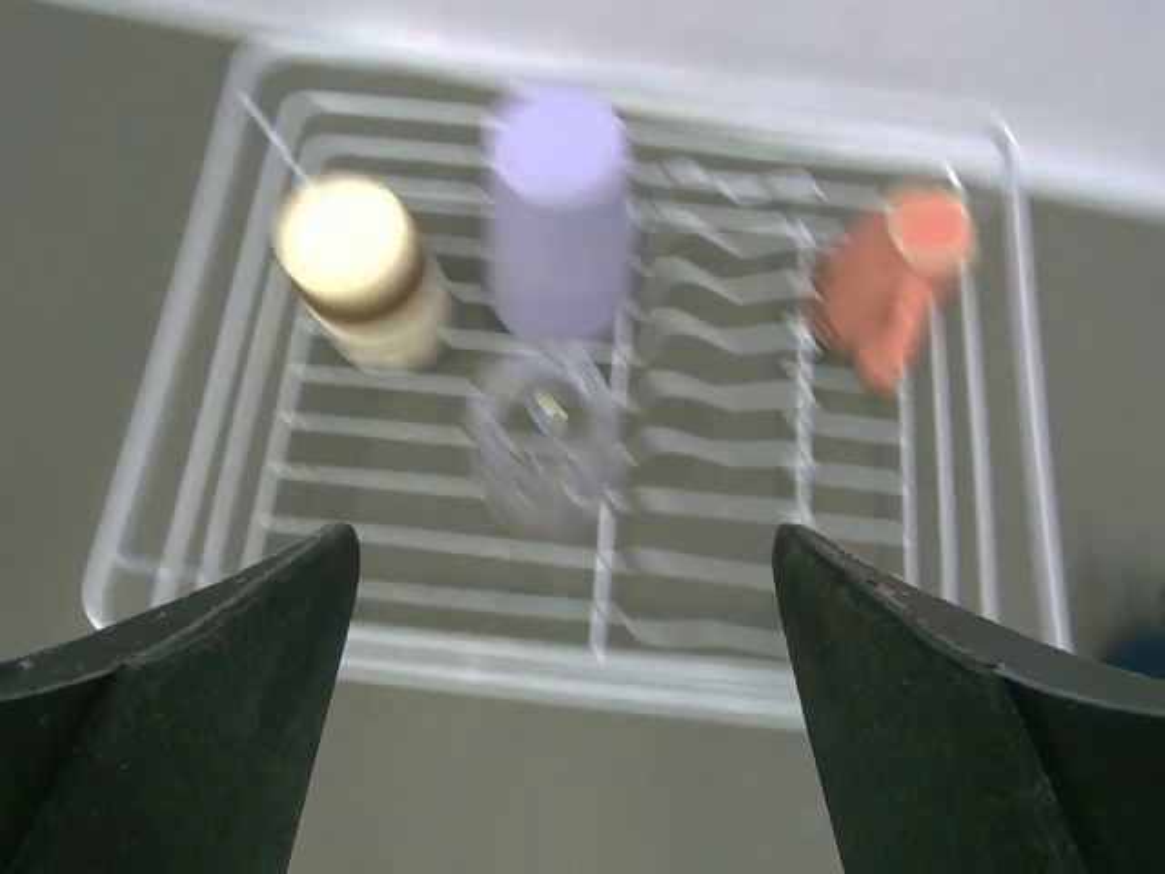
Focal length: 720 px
A grasp on the upright lavender tumbler requires a jaw opening of about 6.7 centimetres.
Measured from the camera, the salmon-pink mug is 36.0 centimetres away.
The shiny cup has a depth from the camera of 40.6 centimetres.
